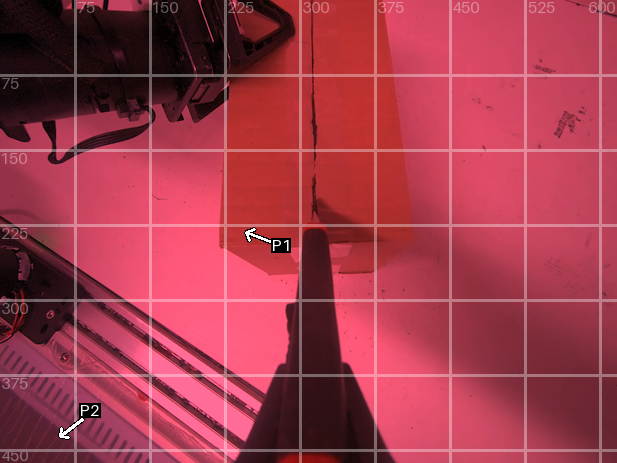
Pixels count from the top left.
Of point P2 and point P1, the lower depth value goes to point P1.
